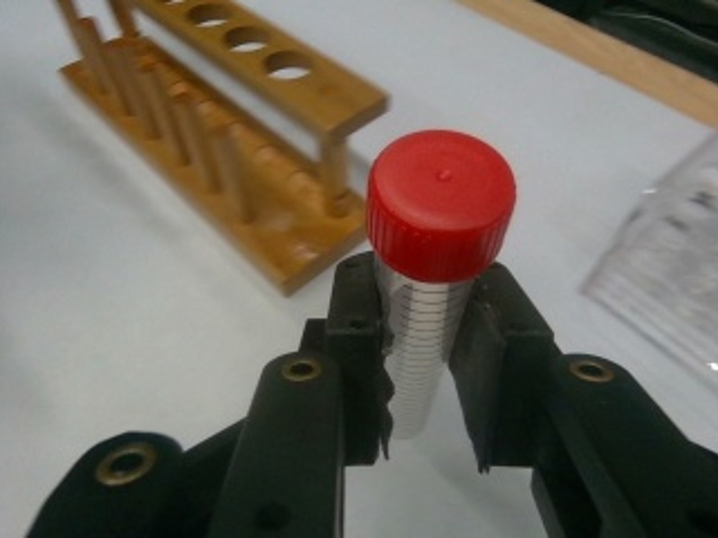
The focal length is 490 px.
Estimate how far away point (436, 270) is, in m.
0.067
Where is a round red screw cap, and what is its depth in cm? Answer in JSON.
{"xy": [440, 184], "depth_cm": 6.5}
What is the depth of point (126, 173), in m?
0.292
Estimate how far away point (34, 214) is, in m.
0.271
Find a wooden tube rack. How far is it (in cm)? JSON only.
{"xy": [277, 196], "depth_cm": 26.4}
